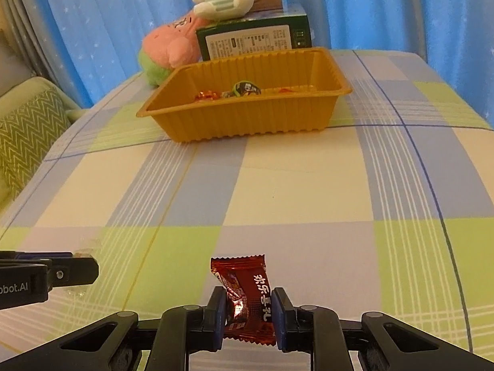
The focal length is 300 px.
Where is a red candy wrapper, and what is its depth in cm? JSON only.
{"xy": [243, 277], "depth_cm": 14.5}
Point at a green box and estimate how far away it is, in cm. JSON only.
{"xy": [270, 30], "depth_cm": 45.1}
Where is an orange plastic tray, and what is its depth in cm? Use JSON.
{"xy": [310, 72], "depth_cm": 47.0}
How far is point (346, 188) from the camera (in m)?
0.305
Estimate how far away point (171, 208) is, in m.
0.331
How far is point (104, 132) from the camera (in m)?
0.511
